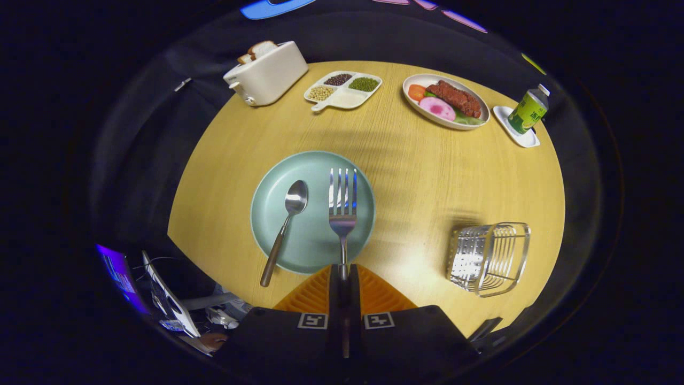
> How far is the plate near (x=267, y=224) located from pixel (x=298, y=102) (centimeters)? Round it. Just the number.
33
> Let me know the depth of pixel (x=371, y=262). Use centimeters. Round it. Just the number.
24
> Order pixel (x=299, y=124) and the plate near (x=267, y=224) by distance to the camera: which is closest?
plate near (x=267, y=224)
